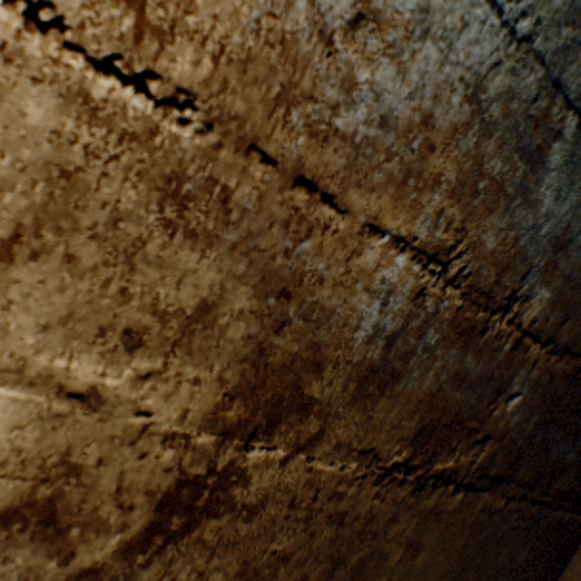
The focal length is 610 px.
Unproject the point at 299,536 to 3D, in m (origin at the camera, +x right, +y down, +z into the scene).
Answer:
(0.01, 0.39, 1.01)

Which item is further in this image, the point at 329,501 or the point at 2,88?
the point at 329,501

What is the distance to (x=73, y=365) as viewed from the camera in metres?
0.65

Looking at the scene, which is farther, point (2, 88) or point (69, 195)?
point (69, 195)

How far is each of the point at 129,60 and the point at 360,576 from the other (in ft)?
3.27

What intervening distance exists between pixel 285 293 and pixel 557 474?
1.07 metres

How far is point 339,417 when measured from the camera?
3.11ft

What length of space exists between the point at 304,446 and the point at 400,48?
0.57 meters

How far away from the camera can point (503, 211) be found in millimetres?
989

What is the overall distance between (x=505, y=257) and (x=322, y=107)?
49cm

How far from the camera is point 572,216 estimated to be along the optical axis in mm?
1117

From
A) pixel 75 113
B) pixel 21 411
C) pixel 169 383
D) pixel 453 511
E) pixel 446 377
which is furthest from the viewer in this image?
pixel 453 511

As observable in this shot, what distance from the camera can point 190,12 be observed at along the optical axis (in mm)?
568

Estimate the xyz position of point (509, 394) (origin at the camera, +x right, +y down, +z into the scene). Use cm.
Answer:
(42, 20, 123)

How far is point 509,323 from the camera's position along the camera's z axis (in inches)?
44.6

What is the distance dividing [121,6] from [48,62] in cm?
8

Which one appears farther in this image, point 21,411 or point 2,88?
point 21,411

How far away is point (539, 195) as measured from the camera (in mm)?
1032

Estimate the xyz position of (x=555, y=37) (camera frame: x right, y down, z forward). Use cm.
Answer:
(39, -38, 90)

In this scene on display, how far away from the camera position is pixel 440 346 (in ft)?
3.39

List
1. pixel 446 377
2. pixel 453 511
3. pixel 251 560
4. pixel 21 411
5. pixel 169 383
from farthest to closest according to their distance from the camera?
pixel 453 511, pixel 446 377, pixel 251 560, pixel 169 383, pixel 21 411

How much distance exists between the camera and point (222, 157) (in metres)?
0.65

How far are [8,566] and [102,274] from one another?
36 cm
